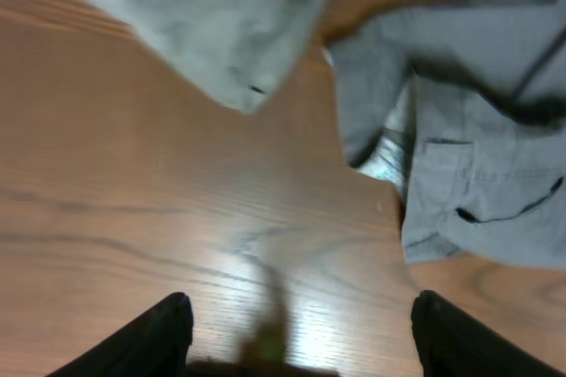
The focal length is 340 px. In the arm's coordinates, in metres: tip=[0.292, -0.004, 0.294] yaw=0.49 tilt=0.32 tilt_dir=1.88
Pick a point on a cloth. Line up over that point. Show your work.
Cloth: at (232, 42)
Spot straight below the gripper: (286, 182)
Error right in the picture ≈ -0.054 m
Error up in the picture ≈ 0.142 m
Picture right, in the arm's axes = (cos(yaw), sin(yaw)) = (cos(0.49), sin(0.49)) = (0.882, 0.471)
Picture up, in the arm's axes = (-sin(yaw), cos(yaw)) = (-0.471, 0.882)
Move = error right × picture right + error up × picture up = -0.054 × (0.882, 0.471) + 0.142 × (-0.471, 0.882) = (-0.115, 0.100) m
Target = tip + move = (0.292, -0.004) + (-0.115, 0.100) = (0.177, 0.096) m
Distance to move = √((-0.115)² + 0.100²) = 0.152 m
Lined up already (within 0.02 m)? 0.152 ≥ 0.02, so no
